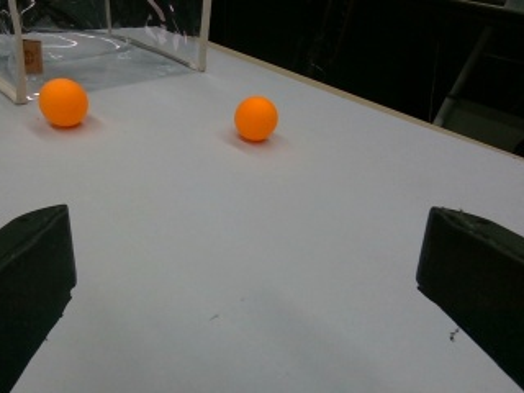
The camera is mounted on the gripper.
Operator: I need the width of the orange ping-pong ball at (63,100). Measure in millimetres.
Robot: 37
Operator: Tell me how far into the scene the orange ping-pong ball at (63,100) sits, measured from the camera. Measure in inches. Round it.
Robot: 11
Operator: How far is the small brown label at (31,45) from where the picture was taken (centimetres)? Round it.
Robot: 32
